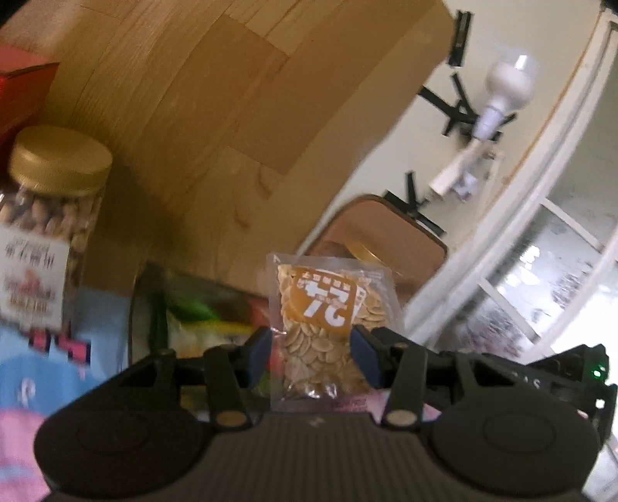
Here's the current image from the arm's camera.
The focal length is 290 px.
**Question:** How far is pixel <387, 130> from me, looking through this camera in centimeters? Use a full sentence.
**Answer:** Relative to the camera, pixel <387, 130> sits at a depth of 35.1 cm.

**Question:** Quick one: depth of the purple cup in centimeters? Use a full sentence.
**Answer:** I'd need a view that shows the purple cup, and this one doesn't.

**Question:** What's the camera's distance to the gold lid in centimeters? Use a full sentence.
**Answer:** The estimated depth of the gold lid from the camera is 36.9 cm.

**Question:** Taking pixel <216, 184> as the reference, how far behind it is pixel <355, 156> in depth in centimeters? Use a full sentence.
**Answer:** Relative to the camera, pixel <355, 156> is deeper than pixel <216, 184> by 5.6 cm.

